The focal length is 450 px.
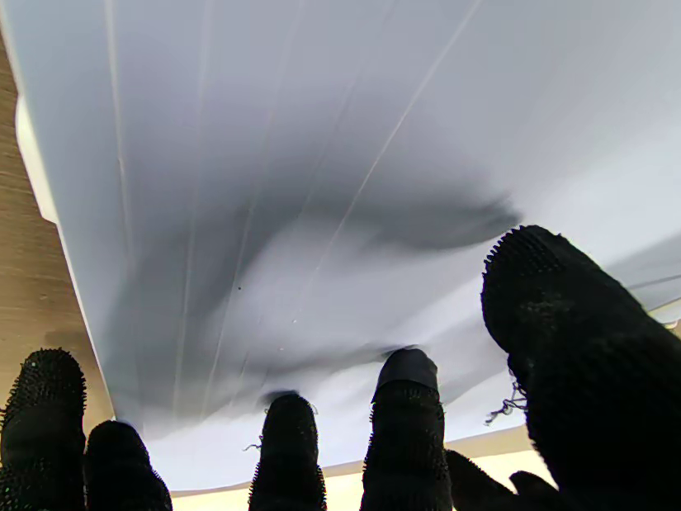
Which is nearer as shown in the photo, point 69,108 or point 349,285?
point 69,108

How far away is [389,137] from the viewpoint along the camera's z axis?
84 millimetres

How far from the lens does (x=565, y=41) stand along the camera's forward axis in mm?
80

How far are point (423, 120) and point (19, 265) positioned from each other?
98mm

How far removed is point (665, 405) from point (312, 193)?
0.200 ft

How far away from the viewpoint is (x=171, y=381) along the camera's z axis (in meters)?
0.129

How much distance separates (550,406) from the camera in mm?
68

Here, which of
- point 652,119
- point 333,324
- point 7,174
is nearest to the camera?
point 7,174

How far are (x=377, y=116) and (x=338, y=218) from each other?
0.079 ft

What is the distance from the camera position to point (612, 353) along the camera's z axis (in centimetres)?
6.3

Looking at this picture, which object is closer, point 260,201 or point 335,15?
point 335,15

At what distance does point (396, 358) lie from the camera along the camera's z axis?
0.487ft

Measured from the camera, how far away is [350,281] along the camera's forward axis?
11.5 cm

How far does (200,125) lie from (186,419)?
0.117 metres

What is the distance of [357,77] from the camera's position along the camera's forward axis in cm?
7.3

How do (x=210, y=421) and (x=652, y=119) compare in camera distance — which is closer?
(x=652, y=119)

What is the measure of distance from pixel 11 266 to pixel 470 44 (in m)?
0.110

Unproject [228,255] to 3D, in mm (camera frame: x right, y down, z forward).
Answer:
(-25, 0, 96)

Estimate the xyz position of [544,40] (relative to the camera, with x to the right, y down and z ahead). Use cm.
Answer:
(3.2, -3.4, 7.8)

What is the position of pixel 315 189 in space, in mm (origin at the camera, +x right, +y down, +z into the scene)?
(-5, -13, 89)

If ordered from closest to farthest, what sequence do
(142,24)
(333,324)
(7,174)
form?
(142,24) → (7,174) → (333,324)

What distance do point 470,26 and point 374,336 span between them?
0.089 meters

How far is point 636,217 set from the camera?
5.14 inches
